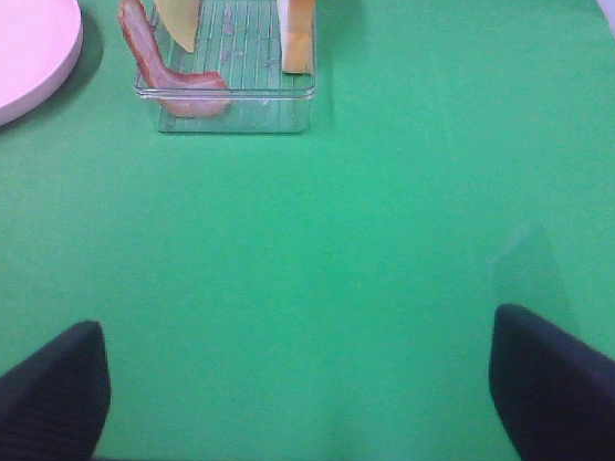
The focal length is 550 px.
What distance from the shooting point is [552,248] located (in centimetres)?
38.5

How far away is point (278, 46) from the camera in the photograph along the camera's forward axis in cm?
48.9

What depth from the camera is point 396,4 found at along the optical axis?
1.715 ft

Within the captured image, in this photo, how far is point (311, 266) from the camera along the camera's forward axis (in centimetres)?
37.2

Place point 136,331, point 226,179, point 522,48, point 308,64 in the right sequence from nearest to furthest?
1. point 136,331
2. point 226,179
3. point 308,64
4. point 522,48

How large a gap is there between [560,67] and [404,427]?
33.9cm

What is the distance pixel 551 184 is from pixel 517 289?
9.6cm

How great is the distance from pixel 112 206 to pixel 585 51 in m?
0.421

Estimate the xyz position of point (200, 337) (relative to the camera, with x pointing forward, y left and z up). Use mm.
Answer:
(344, 66, -66)

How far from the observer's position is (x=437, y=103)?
0.455 metres

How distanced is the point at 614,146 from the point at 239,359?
32.7 cm

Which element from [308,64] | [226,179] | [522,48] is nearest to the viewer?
[226,179]

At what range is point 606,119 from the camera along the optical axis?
0.450m

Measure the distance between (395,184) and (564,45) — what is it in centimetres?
22.5

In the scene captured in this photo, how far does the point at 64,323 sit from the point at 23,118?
188 millimetres

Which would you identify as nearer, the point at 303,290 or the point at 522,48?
the point at 303,290

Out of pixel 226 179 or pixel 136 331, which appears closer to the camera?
pixel 136 331

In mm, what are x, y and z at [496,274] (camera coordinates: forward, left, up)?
(373, -124, -29)

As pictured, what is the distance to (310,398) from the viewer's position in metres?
0.327

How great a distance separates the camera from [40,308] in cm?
35.1

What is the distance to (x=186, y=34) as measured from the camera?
1.571ft

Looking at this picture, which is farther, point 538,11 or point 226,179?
point 538,11

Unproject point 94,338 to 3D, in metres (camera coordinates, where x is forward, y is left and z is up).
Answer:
(0.111, 0.043, -0.022)
